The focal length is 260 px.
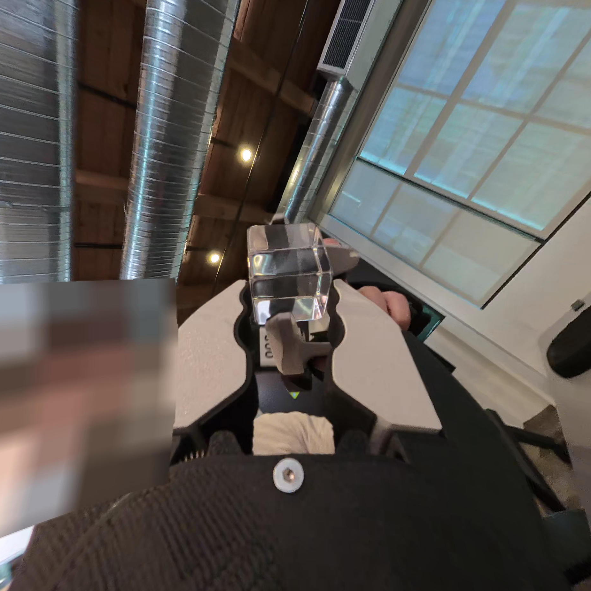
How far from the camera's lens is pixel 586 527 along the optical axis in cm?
30.7

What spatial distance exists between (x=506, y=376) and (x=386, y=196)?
6.841ft

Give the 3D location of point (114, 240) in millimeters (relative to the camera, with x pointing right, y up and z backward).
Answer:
(-1750, 521, -2470)

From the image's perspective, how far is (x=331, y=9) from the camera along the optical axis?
2.523 meters

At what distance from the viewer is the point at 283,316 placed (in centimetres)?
11.9

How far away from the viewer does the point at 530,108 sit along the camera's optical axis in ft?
6.986

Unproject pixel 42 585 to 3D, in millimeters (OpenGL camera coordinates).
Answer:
(-40, -46, -40)

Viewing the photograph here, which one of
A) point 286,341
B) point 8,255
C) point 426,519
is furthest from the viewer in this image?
point 8,255

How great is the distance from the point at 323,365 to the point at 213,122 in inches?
81.63

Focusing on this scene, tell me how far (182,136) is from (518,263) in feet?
9.326

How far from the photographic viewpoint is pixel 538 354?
7.212ft

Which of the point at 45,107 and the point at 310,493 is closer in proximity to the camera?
the point at 310,493

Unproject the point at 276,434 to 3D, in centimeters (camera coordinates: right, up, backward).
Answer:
(-3.1, -22.1, -40.7)

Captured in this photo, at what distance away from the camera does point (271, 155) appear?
303.4 centimetres

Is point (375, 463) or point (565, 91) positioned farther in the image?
point (565, 91)

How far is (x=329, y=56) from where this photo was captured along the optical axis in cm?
217.7

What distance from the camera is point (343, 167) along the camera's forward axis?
10.231 feet

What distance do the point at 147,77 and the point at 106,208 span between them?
1240mm

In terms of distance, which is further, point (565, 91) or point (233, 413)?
point (565, 91)

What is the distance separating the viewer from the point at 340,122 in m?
2.453

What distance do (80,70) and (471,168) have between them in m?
3.160

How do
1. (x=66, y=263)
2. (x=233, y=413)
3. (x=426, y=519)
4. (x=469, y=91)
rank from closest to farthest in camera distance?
(x=426, y=519) → (x=233, y=413) → (x=66, y=263) → (x=469, y=91)

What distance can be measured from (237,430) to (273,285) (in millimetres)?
64
